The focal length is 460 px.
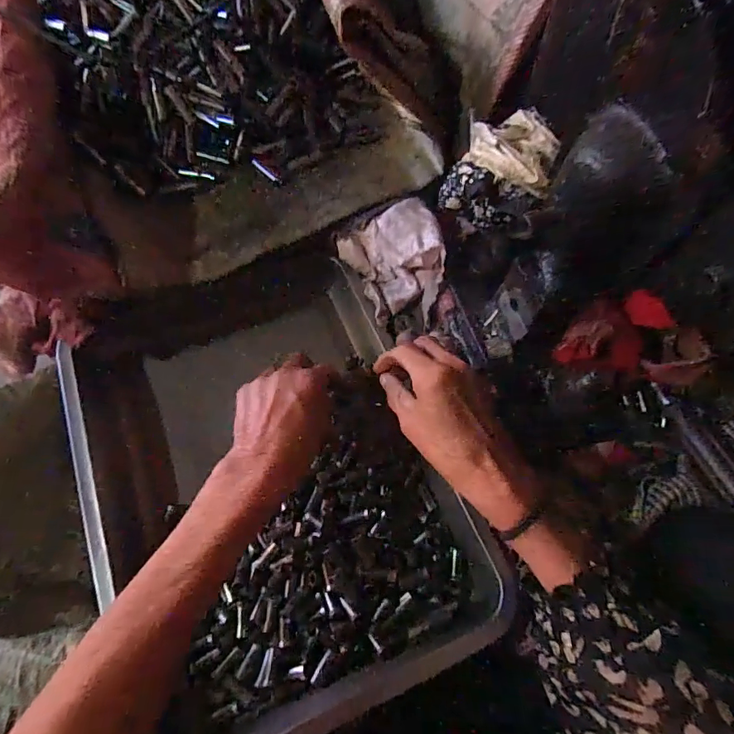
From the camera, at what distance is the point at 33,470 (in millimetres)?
415

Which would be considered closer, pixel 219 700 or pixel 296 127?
pixel 219 700

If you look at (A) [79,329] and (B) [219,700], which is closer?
(B) [219,700]

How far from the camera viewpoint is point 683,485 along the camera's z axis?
1.161 feet

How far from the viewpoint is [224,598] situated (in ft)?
1.149

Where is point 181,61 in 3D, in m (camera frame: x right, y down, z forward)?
(-0.179, -0.294, 0.444)

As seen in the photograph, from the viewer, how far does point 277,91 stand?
18.43 inches

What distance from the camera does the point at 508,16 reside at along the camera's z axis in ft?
1.103

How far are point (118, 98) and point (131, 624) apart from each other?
1.487 ft

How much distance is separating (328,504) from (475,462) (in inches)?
5.88

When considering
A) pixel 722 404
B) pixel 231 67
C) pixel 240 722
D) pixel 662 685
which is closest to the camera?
pixel 662 685

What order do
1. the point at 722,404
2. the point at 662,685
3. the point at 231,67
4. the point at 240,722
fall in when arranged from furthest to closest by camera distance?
the point at 231,67
the point at 722,404
the point at 240,722
the point at 662,685

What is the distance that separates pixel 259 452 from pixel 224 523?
0.174 ft

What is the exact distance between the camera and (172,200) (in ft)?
1.474

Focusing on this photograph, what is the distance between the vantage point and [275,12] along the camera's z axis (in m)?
0.458

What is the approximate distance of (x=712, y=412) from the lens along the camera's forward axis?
0.365 metres

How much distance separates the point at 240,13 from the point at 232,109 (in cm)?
9.0

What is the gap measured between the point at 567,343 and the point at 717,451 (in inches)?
5.39

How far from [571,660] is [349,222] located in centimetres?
38.4

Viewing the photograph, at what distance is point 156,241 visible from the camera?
42.3cm

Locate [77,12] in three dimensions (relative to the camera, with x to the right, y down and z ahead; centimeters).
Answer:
(-26.4, -32.4, 42.1)

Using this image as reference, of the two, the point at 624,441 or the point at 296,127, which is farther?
the point at 296,127

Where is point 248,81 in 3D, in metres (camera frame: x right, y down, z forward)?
(-0.119, -0.285, 0.460)
